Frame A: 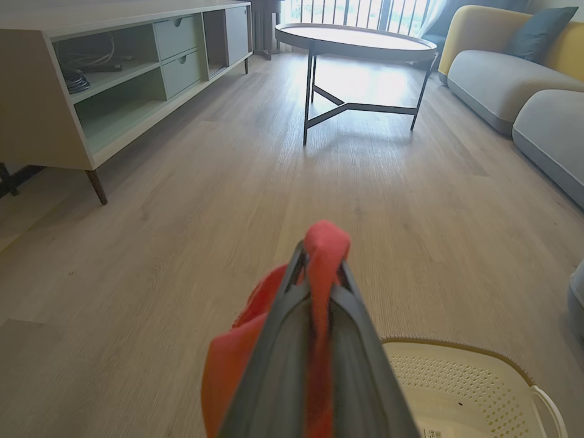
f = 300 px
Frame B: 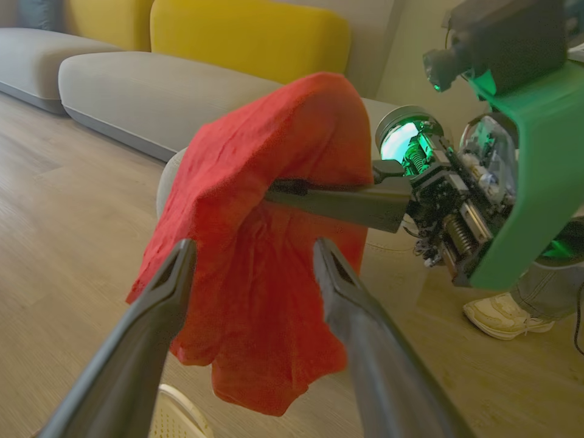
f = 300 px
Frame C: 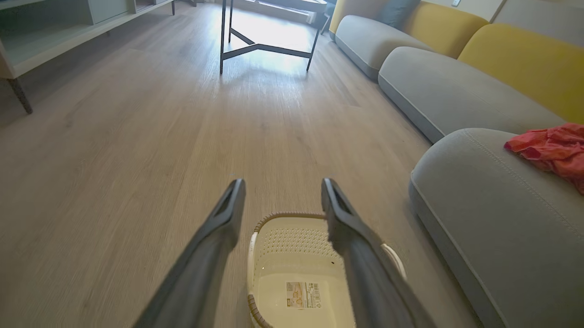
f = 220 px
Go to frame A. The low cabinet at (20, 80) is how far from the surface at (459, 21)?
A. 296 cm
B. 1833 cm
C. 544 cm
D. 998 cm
A
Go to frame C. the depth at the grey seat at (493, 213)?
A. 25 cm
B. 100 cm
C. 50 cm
C
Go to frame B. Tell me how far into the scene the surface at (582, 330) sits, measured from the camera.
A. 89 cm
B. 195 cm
A
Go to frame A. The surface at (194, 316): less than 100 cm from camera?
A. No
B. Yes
B
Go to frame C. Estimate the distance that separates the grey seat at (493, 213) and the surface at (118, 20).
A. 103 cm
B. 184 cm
B
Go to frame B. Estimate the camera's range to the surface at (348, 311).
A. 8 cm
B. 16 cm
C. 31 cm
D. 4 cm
A
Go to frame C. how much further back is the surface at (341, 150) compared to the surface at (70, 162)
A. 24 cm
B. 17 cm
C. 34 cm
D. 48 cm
C
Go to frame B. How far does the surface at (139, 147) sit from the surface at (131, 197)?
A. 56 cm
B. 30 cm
B
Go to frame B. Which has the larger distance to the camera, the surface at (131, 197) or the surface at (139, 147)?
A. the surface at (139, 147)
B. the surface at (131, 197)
A
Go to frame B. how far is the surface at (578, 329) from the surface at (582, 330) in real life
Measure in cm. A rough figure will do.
2 cm
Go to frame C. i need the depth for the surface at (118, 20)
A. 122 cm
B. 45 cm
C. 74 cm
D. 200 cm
A
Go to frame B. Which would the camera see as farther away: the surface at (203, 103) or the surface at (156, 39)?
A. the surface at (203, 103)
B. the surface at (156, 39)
B
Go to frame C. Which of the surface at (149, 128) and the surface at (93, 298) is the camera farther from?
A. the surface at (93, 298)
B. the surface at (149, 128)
B
